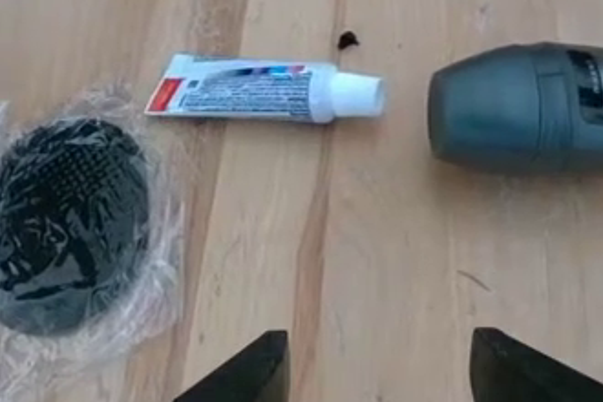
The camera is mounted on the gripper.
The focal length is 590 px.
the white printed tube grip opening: 25 mm
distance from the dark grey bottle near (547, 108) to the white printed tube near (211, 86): 137 mm
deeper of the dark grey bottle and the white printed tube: the white printed tube
